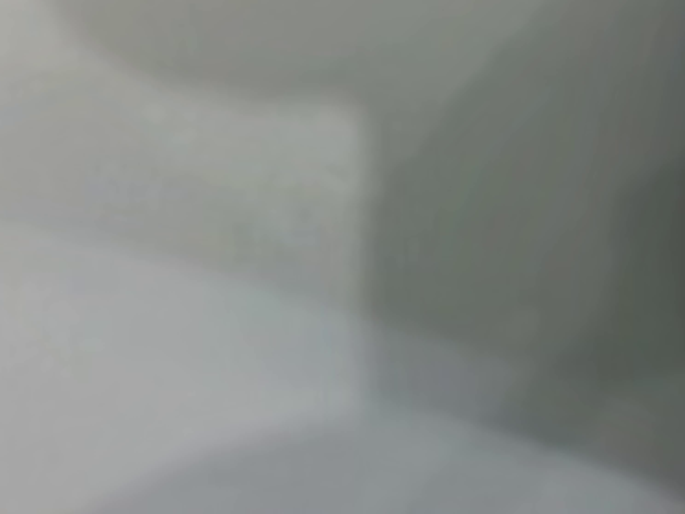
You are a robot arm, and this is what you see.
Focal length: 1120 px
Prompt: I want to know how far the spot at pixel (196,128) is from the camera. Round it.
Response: 13 centimeters.

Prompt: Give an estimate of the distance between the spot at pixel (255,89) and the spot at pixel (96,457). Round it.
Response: 5 centimeters.

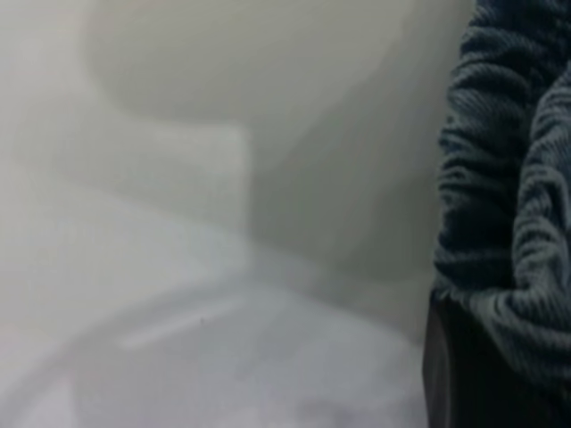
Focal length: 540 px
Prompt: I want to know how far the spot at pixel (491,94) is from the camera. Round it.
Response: 11 centimeters.

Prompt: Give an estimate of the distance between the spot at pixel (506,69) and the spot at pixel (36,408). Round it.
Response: 13 centimeters.

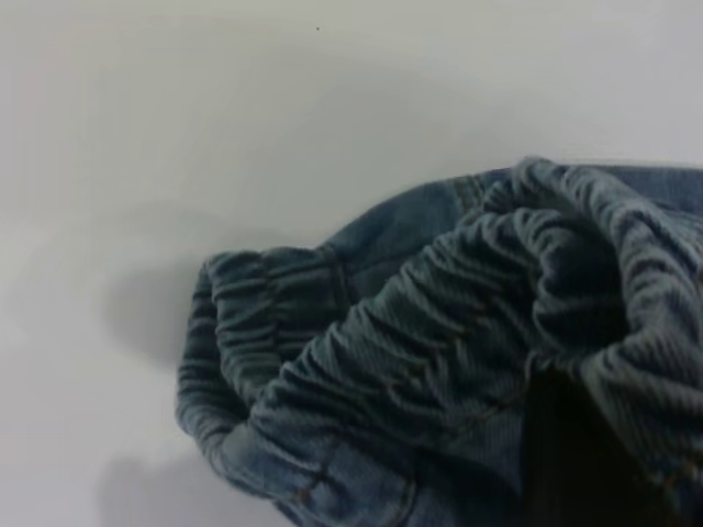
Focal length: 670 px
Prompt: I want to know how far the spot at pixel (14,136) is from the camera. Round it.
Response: 22 centimeters.

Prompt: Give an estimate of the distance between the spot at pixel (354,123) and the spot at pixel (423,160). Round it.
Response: 3 centimeters.

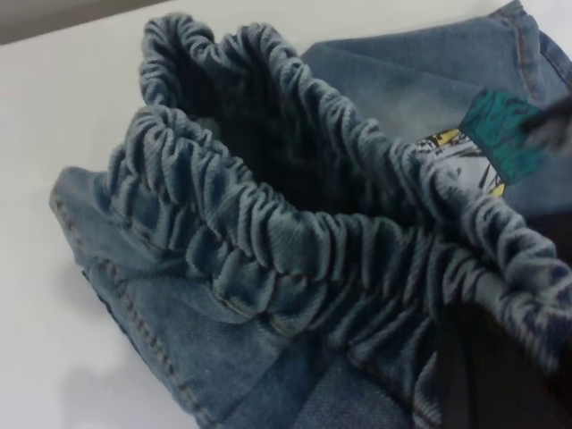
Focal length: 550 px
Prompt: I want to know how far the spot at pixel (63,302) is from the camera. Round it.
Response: 28 centimeters.

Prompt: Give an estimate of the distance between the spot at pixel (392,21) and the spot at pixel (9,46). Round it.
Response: 24 centimeters.

